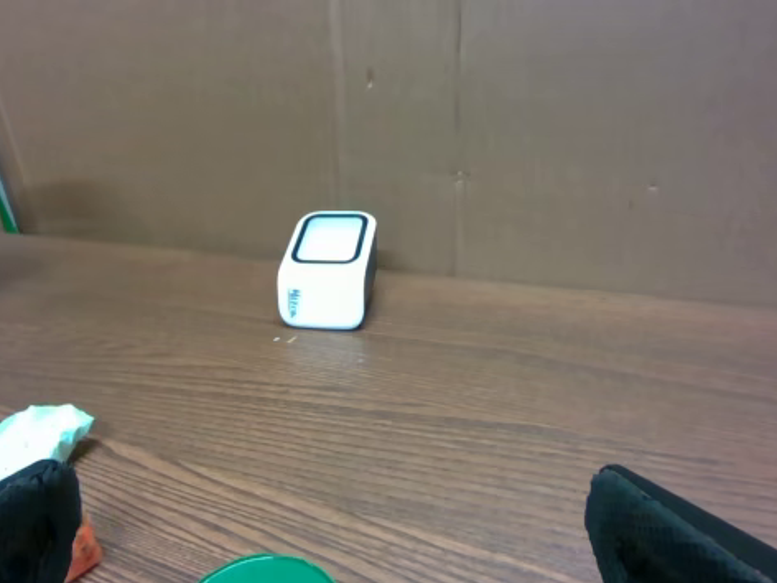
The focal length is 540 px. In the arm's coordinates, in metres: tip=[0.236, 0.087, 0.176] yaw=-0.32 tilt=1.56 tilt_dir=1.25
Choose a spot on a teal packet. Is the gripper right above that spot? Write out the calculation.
Teal packet: pixel (37, 435)
Spot straight below the gripper: below the image
Gap right in the image ≈ -0.220 m
Gap up in the image ≈ 0.222 m
Image right, in the arm's axes = (cos(yaw), sin(yaw)) = (cos(-0.32), sin(-0.32)) = (0.949, -0.315)
Image up, in the arm's axes = (-sin(yaw), cos(yaw)) = (0.315, 0.949)
Move = gap right · image right + gap up · image up = -0.220 · (0.949, -0.315) + 0.222 · (0.315, 0.949) = (-0.139, 0.280) m
Goal = tip + move = (0.236, 0.087) + (-0.139, 0.280) = (0.097, 0.367) m
Length of the move = √((-0.139)² + 0.280²) = 0.313 m
Lined up (within 0.02 m)? 0.313 ≥ 0.02, so no
